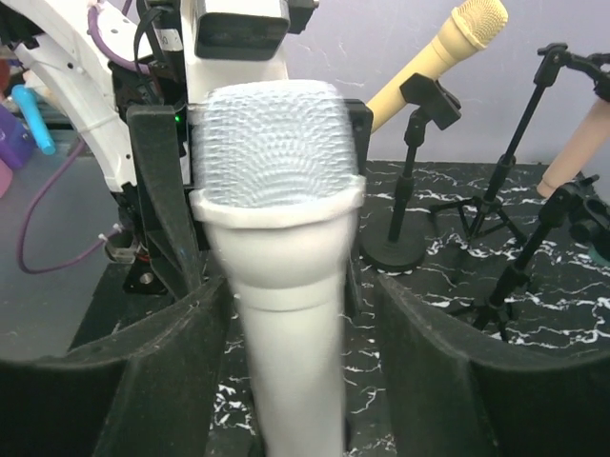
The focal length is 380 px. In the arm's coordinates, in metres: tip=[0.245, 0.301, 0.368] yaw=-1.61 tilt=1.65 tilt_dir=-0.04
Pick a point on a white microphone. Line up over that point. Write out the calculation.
White microphone: pixel (276, 200)
Spot straight below the gripper: below the picture
Offset right in the picture ≈ -0.006 m
Offset up in the picture ≈ -0.012 m (as if seen from straight overhead; perspective puts the point's pixel above the landing spot)
Picture right, in the arm's axes = (cos(yaw), sin(yaw)) = (cos(-1.61), sin(-1.61)) = (-0.039, -0.999)
Picture up, in the arm's axes = (-sin(yaw), cos(yaw)) = (0.999, -0.039)
Move = offset right × picture right + offset up × picture up = -0.006 × (-0.039, -0.999) + (-0.012) × (0.999, -0.039) = (-0.012, 0.006) m
Target = tip + move = (0.245, 0.301) + (-0.012, 0.006) = (0.233, 0.307) m
Length of the move = √((-0.012)² + 0.006²) = 0.013 m
Lined up before the move (within 0.02 m)? 0.013 < 0.02, so yes
